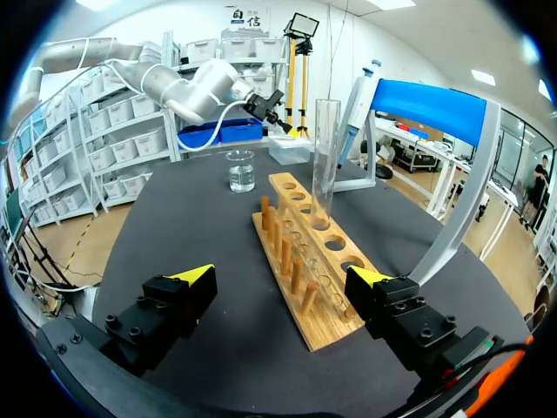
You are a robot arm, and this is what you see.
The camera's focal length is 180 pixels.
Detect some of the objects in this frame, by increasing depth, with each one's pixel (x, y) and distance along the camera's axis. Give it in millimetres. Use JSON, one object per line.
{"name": "wooden test tube rack", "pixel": [306, 262], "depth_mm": 234}
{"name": "glass beaker", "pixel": [241, 171], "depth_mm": 388}
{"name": "white storage bin", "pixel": [142, 105], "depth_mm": 1205}
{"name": "white storage bin", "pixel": [267, 50], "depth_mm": 1302}
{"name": "white storage bin", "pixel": [153, 142], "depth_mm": 1424}
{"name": "white storage bin", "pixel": [133, 184], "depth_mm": 1510}
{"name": "blue plastic bin", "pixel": [247, 129], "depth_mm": 1625}

